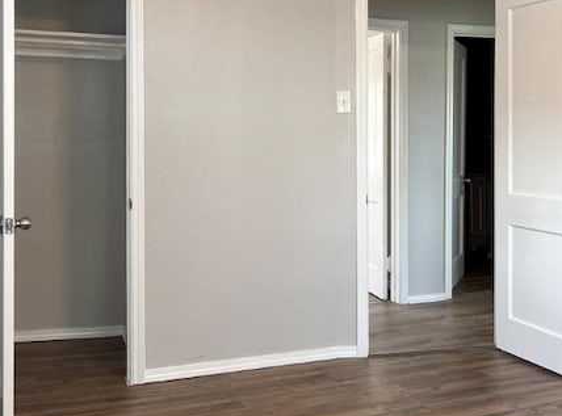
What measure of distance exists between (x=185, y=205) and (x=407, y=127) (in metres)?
2.18

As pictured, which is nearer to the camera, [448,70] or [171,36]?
[171,36]

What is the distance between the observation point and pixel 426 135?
17.2ft

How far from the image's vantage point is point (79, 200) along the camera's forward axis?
4.55 m

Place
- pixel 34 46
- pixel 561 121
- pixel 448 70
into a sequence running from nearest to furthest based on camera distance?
1. pixel 561 121
2. pixel 34 46
3. pixel 448 70

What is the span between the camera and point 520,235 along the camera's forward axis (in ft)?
12.4

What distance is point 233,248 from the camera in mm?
3737

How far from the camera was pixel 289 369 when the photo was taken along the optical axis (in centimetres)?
377

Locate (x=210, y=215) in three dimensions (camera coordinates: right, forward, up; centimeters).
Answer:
(-36, 369, -4)

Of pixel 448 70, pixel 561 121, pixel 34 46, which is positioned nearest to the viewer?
pixel 561 121

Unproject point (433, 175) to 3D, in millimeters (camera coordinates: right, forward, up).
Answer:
(1161, 5261, 249)

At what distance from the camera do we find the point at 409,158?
5188 millimetres

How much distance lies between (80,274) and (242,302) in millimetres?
1323

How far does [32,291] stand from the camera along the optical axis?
4.48 metres

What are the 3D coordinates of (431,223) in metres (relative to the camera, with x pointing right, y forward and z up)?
(1.14, 5.27, -0.12)

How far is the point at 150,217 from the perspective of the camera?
3.58 m

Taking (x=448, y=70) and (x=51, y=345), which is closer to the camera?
(x=51, y=345)

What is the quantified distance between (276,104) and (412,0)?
6.30 feet

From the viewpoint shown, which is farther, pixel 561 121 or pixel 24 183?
pixel 24 183

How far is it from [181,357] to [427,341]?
1506 millimetres

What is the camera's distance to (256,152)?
3.74 metres

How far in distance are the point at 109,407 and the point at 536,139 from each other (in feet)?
8.16

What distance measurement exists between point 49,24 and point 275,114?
1672 mm
